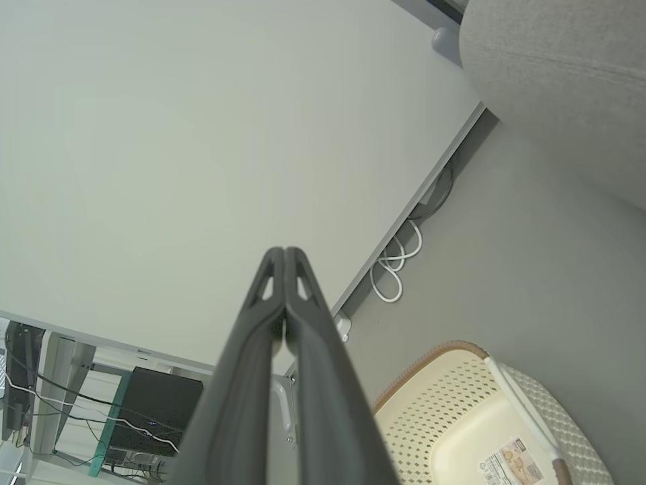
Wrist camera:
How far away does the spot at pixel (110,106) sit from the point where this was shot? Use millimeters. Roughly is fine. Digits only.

537

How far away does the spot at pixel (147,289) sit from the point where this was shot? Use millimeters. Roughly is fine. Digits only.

750

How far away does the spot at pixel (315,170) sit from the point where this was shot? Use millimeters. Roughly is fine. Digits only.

680

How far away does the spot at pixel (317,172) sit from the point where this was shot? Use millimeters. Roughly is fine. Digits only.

683

